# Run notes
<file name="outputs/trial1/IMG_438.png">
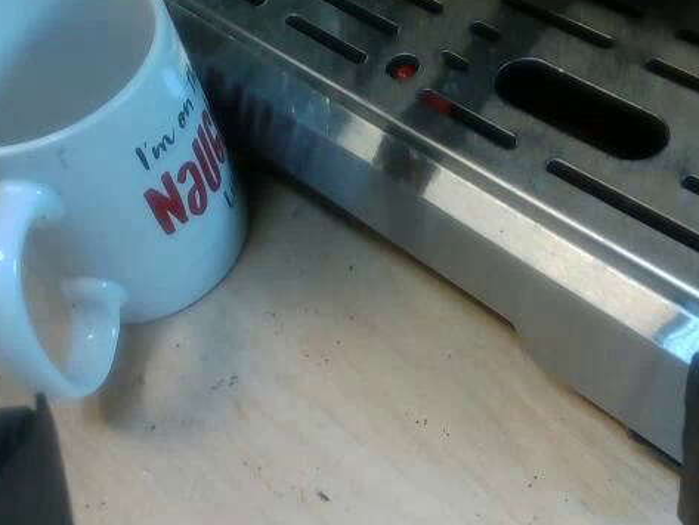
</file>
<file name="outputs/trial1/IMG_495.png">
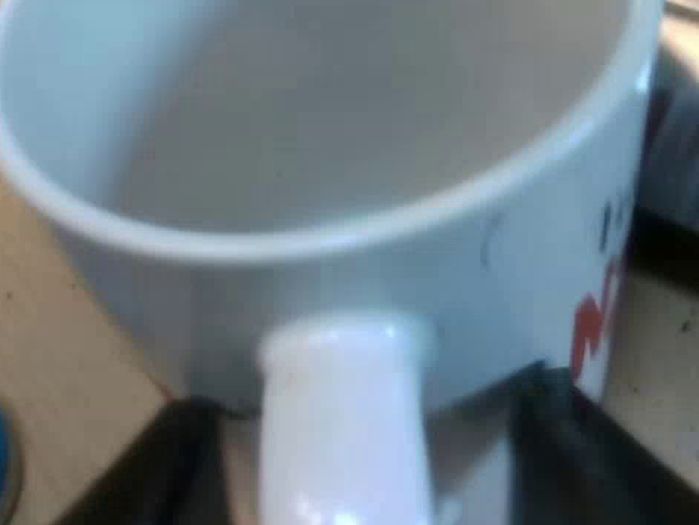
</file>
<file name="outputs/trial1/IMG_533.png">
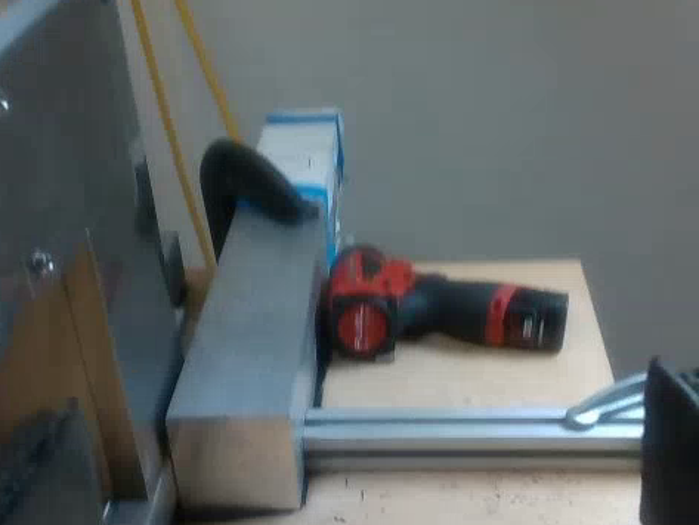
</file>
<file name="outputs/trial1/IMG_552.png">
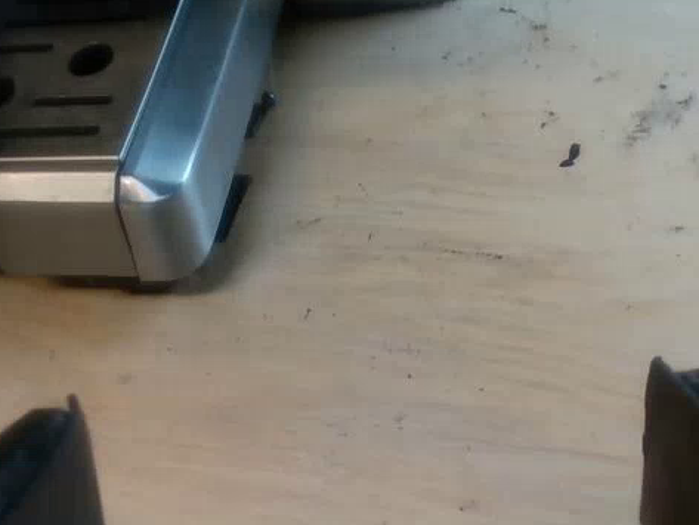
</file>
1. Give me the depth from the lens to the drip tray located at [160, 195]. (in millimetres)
320
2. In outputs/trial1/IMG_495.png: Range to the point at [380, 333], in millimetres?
91
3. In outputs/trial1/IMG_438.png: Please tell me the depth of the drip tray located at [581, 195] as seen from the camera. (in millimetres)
246
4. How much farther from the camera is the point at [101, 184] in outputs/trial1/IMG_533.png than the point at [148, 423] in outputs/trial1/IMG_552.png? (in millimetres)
132
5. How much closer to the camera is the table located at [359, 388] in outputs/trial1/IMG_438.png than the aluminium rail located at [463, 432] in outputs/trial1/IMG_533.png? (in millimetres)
312
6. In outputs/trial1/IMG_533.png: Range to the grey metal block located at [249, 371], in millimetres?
579
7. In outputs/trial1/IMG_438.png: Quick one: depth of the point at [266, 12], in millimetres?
314
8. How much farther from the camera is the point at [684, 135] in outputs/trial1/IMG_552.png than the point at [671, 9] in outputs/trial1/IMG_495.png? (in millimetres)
208
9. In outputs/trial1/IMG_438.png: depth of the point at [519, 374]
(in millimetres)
283
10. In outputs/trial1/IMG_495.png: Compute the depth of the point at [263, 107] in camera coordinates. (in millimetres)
159
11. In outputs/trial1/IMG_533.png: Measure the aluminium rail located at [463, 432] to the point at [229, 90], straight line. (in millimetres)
706
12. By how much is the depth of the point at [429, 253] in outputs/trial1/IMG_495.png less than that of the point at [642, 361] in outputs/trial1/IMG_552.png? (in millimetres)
215
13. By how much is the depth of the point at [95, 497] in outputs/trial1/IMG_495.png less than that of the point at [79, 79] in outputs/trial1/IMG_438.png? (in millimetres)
217
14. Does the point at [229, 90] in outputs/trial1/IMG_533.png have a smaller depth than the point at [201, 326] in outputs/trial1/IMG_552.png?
no
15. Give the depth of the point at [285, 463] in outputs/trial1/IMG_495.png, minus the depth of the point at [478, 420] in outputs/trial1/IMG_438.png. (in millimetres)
-193
